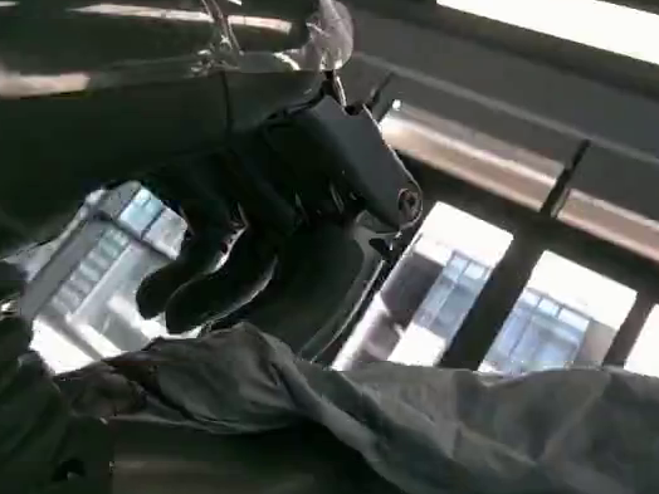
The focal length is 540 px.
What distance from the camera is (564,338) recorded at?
2.319 meters

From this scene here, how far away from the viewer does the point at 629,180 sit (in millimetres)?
2279

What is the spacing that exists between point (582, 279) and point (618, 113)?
753 mm

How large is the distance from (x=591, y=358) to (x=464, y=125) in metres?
1.261

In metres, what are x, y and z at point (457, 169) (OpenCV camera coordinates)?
(0.636, -0.386, 2.618)

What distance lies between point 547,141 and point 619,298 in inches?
31.55

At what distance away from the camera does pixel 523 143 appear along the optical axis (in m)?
2.518

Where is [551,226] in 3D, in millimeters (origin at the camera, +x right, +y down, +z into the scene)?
(1040, -94, 2429)

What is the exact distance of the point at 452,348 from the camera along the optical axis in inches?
97.42

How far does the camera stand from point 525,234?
8.117ft

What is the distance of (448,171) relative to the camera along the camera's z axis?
263.3cm

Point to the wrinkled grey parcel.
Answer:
(543, 443)

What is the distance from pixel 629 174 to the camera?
7.494 ft

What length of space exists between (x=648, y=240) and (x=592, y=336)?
1.602ft

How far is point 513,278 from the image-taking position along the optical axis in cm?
245.3
